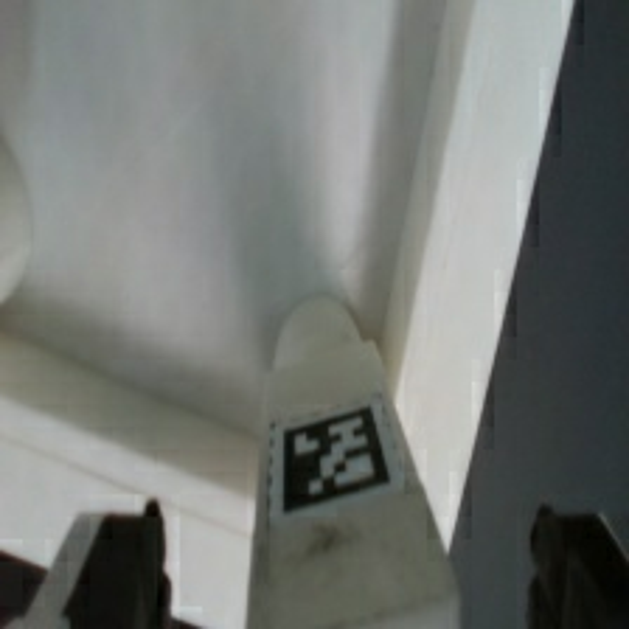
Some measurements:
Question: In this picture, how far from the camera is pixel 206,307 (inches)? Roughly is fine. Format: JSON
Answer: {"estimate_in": 6}

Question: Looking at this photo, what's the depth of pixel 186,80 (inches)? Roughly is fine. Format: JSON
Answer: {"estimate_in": 6}

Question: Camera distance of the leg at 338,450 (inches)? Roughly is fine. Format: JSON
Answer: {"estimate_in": 4}

